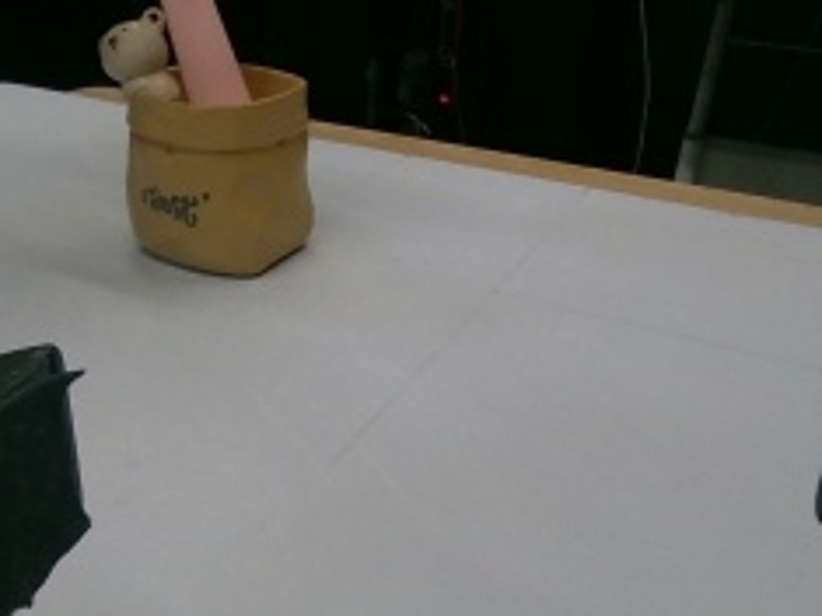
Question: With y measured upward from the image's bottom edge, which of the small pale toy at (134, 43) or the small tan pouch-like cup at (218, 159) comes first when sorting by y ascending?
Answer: The small tan pouch-like cup

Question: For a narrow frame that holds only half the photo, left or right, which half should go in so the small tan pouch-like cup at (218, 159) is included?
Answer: Left

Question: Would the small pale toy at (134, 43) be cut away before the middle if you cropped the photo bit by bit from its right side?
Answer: No

